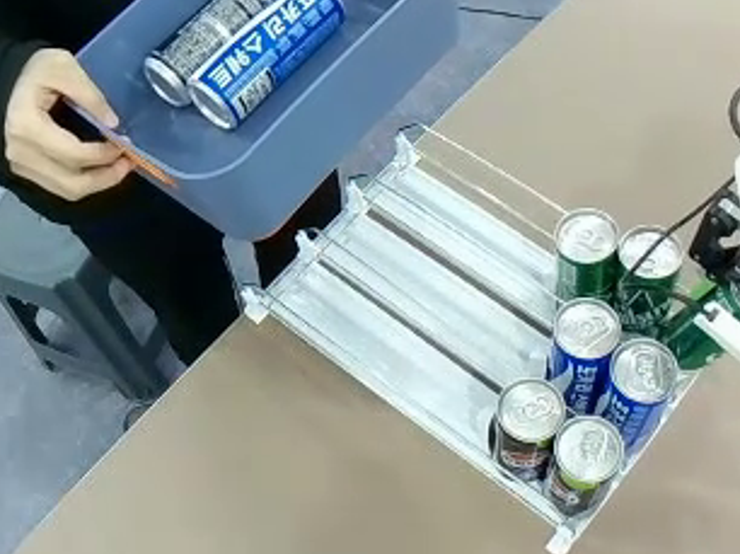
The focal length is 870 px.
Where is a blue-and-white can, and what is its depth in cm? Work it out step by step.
Position in the image: (586, 344)
Endpoints: (551, 348), (607, 362)
Size in the image = sqrt((607 - 551)^2 + (362 - 348)^2) = 58 px
True size: about 4.4 cm
Distance = focal length * true size / size in the image = 870 * 4.4 / 58 = 66.0 cm
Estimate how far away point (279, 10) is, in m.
0.635
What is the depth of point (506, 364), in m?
0.786
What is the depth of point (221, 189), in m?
0.570
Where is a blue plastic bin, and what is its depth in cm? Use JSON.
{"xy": [252, 175], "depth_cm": 57.8}
